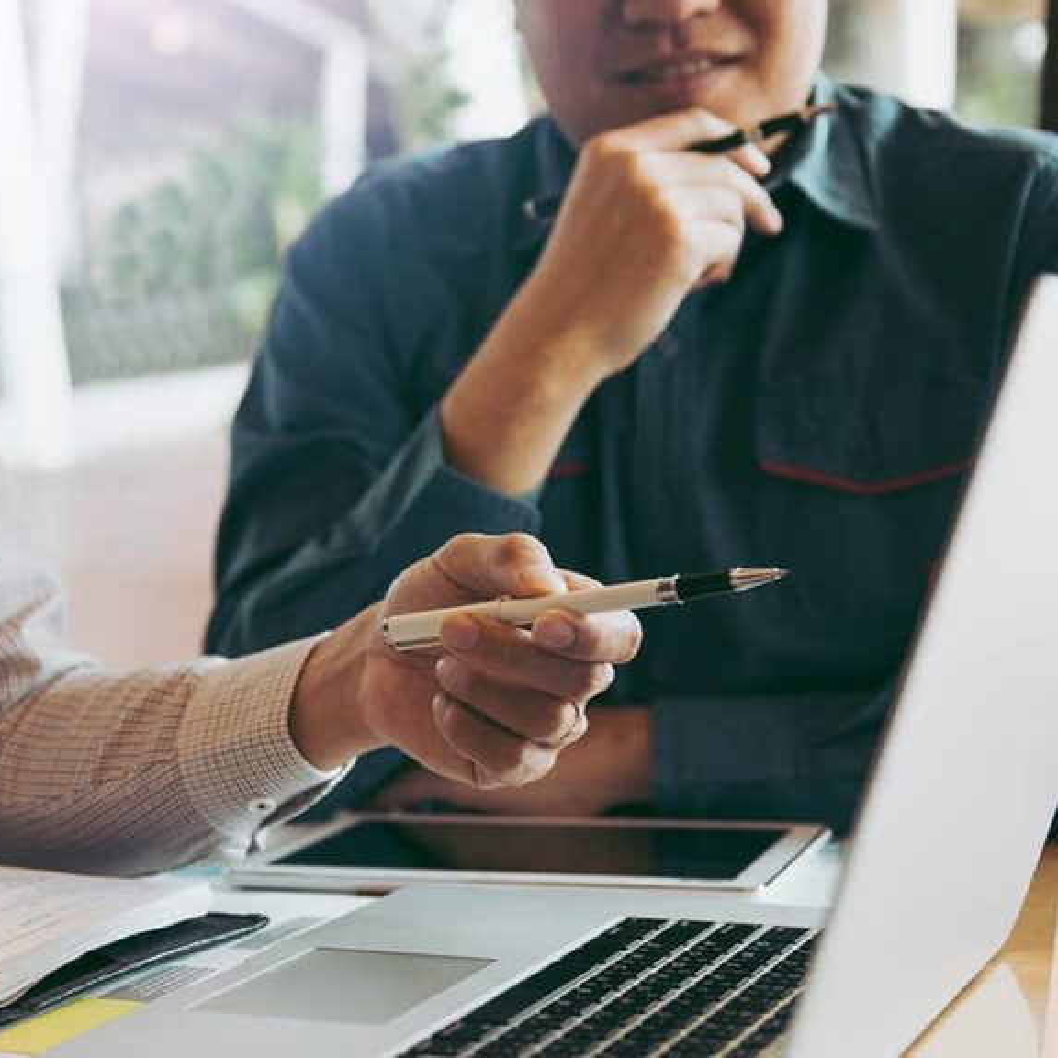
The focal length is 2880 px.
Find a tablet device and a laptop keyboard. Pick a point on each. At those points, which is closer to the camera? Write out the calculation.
Tablet device: pixel (528, 853), depth ≈ 118.3 cm
Laptop keyboard: pixel (647, 994), depth ≈ 89.4 cm
Compare the depths: 89.4 < 118.3
Answer: laptop keyboard
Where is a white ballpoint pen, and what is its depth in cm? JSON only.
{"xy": [583, 601], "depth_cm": 94.4}
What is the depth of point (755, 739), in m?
1.29
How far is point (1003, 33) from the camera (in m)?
1.62
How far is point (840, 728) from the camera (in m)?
1.28
